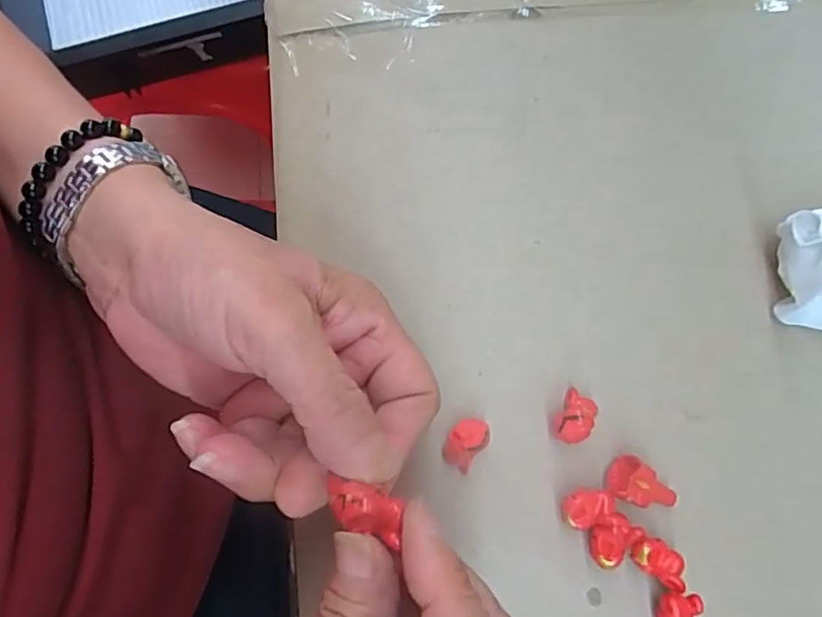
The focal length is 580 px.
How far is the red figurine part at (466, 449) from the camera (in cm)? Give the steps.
Edges: (482, 419), (449, 464)
Physical size ≈ 2.3 cm
Apparent size = √((482 − 449)² + (464 − 419)²) = 56 px
Distance = focal length × physical size / apparent size = 580 × 2.3 / 56 = 23.8 cm
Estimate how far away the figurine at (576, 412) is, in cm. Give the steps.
Edges: (587, 395), (562, 443)
Physical size ≈ 2.2 cm
Apparent size = √((587 − 562)² + (443 − 395)²) = 54 px
Distance = focal length × physical size / apparent size = 580 × 2.2 / 54 = 23.6 cm
